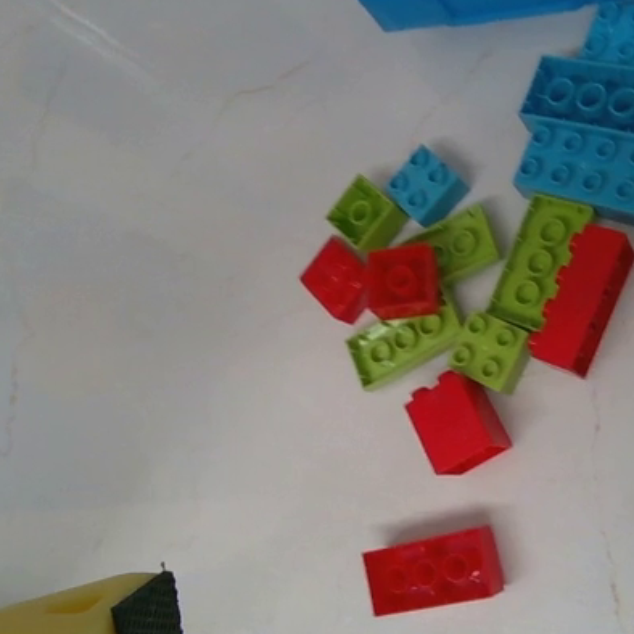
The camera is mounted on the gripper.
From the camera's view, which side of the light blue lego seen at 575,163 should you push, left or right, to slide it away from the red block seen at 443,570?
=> left
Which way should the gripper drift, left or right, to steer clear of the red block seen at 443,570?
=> left
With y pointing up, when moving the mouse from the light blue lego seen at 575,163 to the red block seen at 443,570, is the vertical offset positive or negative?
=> negative
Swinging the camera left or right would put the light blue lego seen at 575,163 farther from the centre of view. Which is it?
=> left
